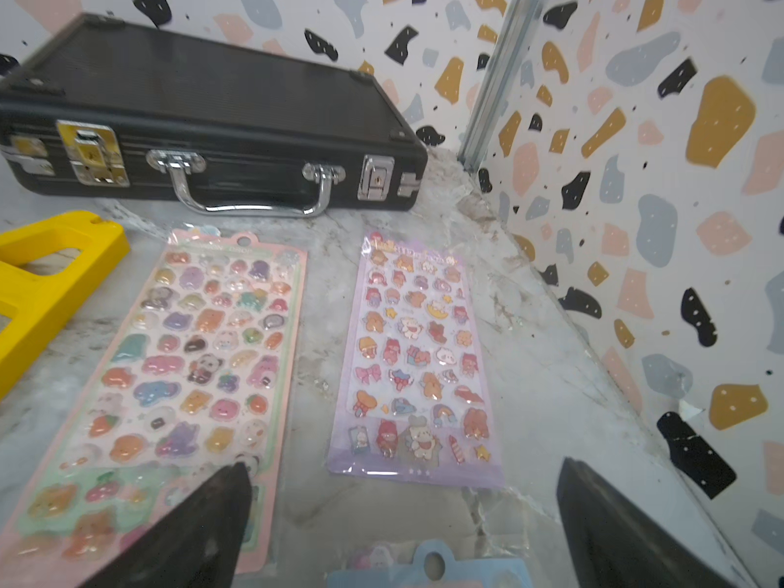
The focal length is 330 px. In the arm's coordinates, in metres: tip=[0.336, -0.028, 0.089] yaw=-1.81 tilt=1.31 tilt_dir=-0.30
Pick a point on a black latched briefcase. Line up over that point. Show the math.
Black latched briefcase: pixel (134, 111)
Going straight down, the gripper lands at: (364, 551)
Gap right in the picture ≈ -0.185 m
Gap up in the picture ≈ 0.199 m
Picture right, in the arm's axes = (cos(yaw), sin(yaw)) = (cos(-1.81), sin(-1.81)) = (-0.237, -0.972)
Picture up, in the arm's axes = (-sin(yaw), cos(yaw)) = (0.972, -0.237)
Move = gap right * picture right + gap up * picture up = -0.185 * (-0.237, -0.972) + 0.199 * (0.972, -0.237) = (0.237, 0.133) m
New position = tip + move = (0.336, -0.028) + (0.237, 0.133) = (0.573, 0.105) m
Distance to move = sqrt(0.237^2 + 0.133^2) = 0.272 m
Lined up to begin with (within 0.02 m)? 0.272 >= 0.02, so no
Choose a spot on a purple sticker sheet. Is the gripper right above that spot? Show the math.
Purple sticker sheet: pixel (412, 425)
Going straight down, the gripper lands at: (364, 551)
Gap right in the picture ≈ 0.022 m
Gap up in the picture ≈ 0.057 m
Picture right, in the arm's axes = (cos(yaw), sin(yaw)) = (cos(-1.81), sin(-1.81)) = (-0.237, -0.972)
Picture up, in the arm's axes = (-sin(yaw), cos(yaw)) = (0.972, -0.237)
Move = gap right * picture right + gap up * picture up = 0.022 * (-0.237, -0.972) + 0.057 * (0.972, -0.237) = (0.050, -0.035) m
New position = tip + move = (0.336, -0.028) + (0.050, -0.035) = (0.386, -0.063) m
Distance to move = sqrt(0.050^2 + (-0.035)^2) = 0.061 m
Lined up (within 0.02 m)? 0.061 >= 0.02, so no
